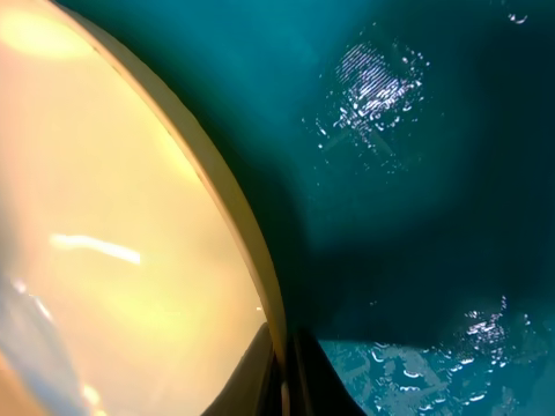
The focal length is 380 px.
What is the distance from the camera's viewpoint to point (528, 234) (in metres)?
0.074

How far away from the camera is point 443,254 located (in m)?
0.082

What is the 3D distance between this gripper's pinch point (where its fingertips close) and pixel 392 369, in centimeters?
2.9

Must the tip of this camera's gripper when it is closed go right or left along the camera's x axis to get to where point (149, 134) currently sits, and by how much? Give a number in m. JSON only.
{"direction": "left", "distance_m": 0.033}

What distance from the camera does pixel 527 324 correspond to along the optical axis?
0.080m

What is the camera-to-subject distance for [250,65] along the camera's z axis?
83mm

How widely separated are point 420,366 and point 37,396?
154mm

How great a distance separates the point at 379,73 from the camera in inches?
2.90

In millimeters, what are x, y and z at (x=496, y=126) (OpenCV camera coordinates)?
(41, -15, 69)

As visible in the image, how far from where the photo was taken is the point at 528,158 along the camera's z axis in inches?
2.72

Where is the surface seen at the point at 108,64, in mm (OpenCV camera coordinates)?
(-40, -34, 89)

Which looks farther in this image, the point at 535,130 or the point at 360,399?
the point at 360,399

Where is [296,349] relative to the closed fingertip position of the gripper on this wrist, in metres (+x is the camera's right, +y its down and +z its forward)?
(0.002, -0.005, -0.017)

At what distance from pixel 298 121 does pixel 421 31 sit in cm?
3.0

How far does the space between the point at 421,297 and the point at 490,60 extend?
52 mm

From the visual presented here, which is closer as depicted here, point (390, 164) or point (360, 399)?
point (390, 164)

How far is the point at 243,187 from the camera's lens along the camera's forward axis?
0.094 meters

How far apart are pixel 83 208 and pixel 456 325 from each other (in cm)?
10.4

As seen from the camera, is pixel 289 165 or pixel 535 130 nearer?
pixel 535 130

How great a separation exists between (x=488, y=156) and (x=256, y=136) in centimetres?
5.0

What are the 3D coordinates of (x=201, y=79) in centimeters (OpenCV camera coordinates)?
(-1.8, -3.0, 8.9)

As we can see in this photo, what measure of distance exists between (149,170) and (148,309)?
1.75 inches

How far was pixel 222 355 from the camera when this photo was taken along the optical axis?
108 millimetres

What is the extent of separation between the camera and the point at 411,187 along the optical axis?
3.12 inches

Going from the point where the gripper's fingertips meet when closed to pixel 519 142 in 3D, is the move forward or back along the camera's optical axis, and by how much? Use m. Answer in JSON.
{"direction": "back", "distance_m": 0.026}
